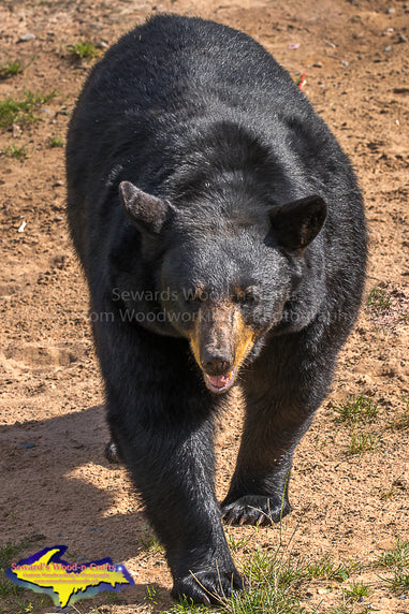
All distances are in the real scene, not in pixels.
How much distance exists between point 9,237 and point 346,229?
4.82 m

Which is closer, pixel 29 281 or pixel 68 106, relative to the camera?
pixel 29 281

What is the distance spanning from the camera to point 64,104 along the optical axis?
10.5 meters

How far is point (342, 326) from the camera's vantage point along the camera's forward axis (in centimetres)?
507

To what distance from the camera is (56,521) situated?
5.55 m

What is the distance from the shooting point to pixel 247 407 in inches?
210

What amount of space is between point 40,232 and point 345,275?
183 inches

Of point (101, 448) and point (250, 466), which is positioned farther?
point (101, 448)

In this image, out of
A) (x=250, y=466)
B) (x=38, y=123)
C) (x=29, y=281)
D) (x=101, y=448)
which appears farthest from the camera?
(x=38, y=123)

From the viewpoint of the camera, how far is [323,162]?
16.0ft

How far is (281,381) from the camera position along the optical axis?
16.3ft

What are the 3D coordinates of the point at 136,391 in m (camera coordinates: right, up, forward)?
(-0.33, -0.42, 4.42)

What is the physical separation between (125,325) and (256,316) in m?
0.69

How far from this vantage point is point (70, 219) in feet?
20.5

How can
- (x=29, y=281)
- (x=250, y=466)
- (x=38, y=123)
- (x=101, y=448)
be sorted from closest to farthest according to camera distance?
(x=250, y=466) < (x=101, y=448) < (x=29, y=281) < (x=38, y=123)

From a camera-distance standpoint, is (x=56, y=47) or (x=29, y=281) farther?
(x=56, y=47)

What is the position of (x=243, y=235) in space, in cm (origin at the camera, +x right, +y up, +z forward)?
(18, 34, 422)

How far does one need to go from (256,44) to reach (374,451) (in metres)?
2.80

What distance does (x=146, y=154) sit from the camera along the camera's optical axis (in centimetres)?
473

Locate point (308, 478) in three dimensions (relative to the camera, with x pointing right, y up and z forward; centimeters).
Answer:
(67, -110, 577)

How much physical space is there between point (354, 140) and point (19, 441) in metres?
4.97

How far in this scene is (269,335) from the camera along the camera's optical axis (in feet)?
14.9

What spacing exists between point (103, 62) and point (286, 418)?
2.83 metres
